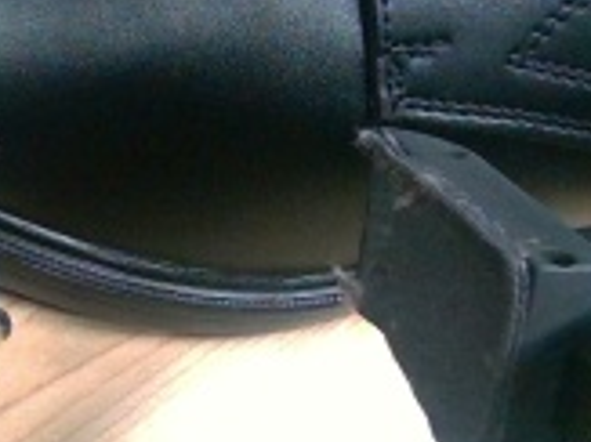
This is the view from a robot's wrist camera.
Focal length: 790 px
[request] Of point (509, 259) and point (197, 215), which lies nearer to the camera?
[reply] point (509, 259)
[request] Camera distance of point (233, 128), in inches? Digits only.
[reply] 5.1
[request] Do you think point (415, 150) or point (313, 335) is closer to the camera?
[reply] point (415, 150)
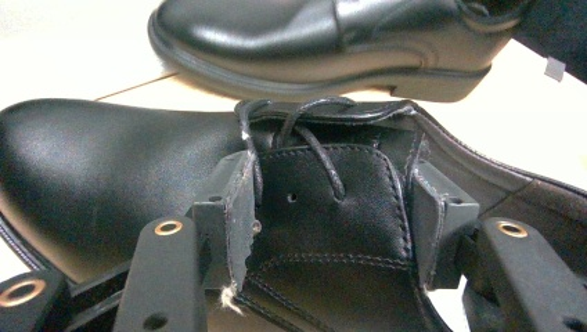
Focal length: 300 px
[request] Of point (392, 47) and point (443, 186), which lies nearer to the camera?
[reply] point (443, 186)
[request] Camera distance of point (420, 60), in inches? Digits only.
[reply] 9.4
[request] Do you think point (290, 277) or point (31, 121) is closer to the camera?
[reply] point (290, 277)
